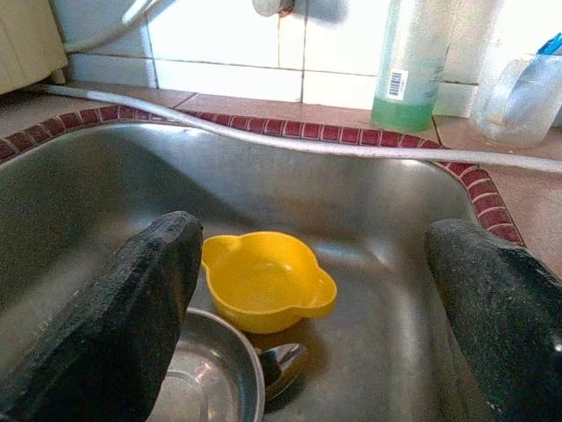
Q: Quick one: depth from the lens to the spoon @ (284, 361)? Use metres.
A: Its depth is about 0.293 metres.
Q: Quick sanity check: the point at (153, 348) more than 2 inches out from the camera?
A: yes
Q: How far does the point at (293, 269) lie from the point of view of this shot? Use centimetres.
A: The depth is 36.5 centimetres.
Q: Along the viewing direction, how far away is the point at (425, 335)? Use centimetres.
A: It's about 29.7 centimetres away.
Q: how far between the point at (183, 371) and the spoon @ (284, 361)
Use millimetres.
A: It's about 85 millimetres.
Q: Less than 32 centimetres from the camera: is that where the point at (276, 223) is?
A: no
